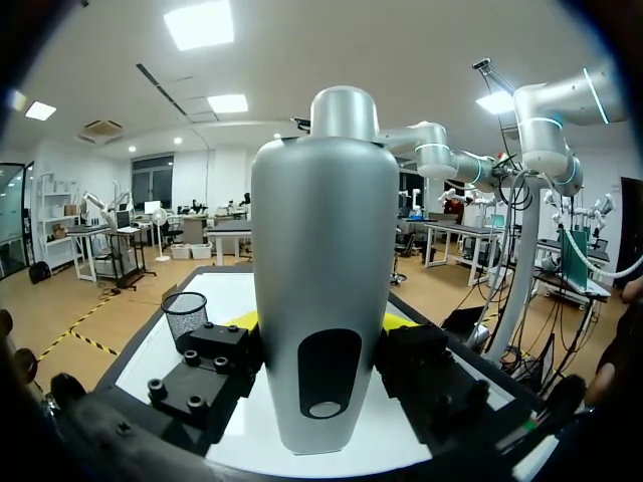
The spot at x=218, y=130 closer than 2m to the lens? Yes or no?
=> No.
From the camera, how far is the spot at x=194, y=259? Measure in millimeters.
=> 3411mm.
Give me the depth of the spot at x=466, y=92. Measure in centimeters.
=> 189.4cm.
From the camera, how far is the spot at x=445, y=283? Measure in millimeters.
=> 2552mm.
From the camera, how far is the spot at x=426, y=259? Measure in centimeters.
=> 330.4cm.
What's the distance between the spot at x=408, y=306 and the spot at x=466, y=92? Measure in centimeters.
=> 307.2cm.
